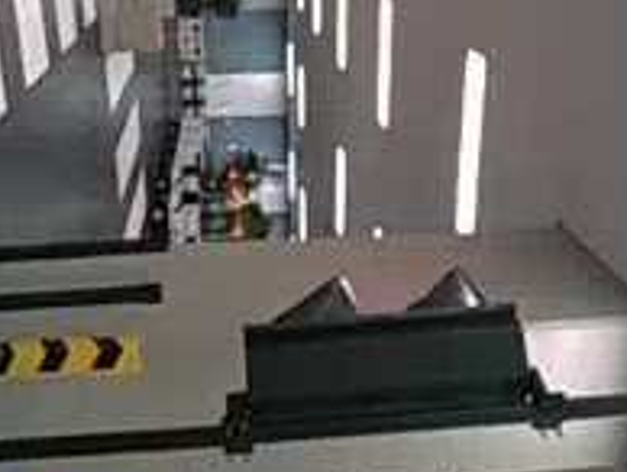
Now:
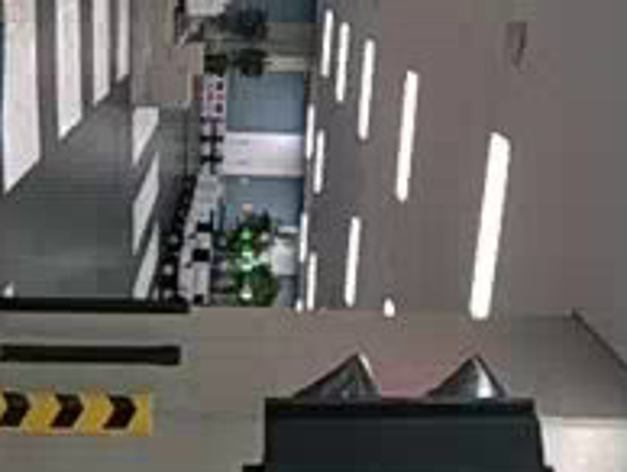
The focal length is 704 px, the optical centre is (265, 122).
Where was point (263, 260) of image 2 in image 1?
[252, 199]
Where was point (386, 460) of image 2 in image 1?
[368, 375]
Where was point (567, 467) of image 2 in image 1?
[551, 367]
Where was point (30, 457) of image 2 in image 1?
[18, 403]
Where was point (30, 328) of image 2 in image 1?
[10, 277]
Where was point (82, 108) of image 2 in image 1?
[48, 56]
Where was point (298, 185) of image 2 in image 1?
[283, 123]
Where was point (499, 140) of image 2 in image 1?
[474, 56]
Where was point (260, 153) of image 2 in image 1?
[242, 94]
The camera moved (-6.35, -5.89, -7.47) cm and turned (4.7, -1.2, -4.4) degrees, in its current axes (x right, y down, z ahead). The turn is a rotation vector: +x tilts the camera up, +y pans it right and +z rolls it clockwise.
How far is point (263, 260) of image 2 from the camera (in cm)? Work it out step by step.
Same point in image 1: (252, 199)
Lens distortion: small
Without the rotation = (252, 199) rotated by (-4.7, 1.2, 4.4) degrees = (258, 257)
Shift in x = 258 - 263 = -5 px, too small to triangulate
Estimated depth ≈ 1053.1 cm
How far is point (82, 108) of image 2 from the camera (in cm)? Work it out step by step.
Same point in image 1: (48, 56)
Lens distortion: small
Without the rotation = (48, 56) rotated by (-4.7, 1.2, 4.4) degrees = (69, 98)
Shift in x = 69 - 82 = -13 px
Pixels from centre = 69 - 265 = -196 px
Depth = (focal length × move right - pixels from centre × move ahead) / shift = (704 × (-6.35) - (-196) × (-7.47)) / (-13) = (-4470.4 - 1464.12) / (-13) = -5934.52 / (-13) = 456.5 cm
